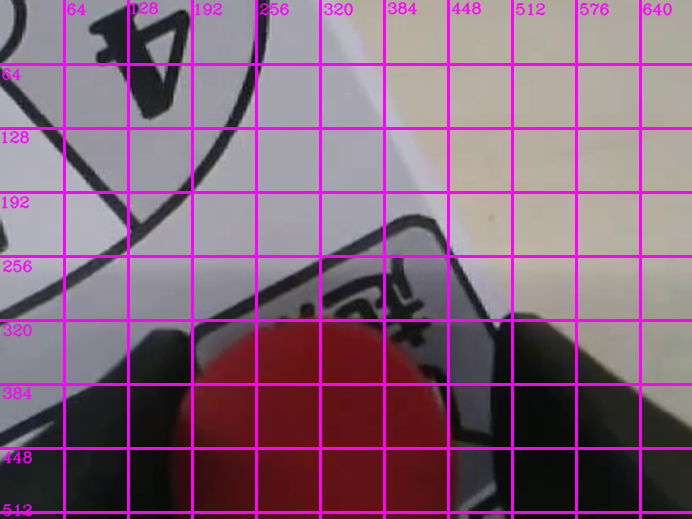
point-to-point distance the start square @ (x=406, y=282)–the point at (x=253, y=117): 4.3 cm
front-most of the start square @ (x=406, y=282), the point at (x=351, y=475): the point at (x=351, y=475)
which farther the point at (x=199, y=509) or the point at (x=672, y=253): the point at (x=672, y=253)
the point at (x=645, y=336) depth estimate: 15.4 cm
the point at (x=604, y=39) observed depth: 15.8 cm
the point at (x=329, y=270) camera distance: 15.6 cm
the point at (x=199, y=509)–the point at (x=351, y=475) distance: 1.8 cm
